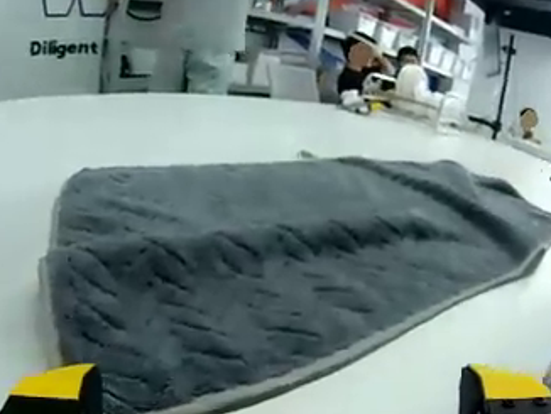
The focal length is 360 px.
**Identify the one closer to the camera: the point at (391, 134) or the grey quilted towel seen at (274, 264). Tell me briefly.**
the grey quilted towel seen at (274, 264)

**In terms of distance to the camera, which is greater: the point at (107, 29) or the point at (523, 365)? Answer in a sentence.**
The point at (107, 29), it's more distant.

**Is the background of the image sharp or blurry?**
Somewhat blurry.

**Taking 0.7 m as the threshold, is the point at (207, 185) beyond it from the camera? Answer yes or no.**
No

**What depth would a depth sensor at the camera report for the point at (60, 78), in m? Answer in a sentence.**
The point at (60, 78) sits about 2.153 m away.

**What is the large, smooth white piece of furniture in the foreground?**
Table

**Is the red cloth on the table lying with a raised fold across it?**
The cloth is grey, not red.

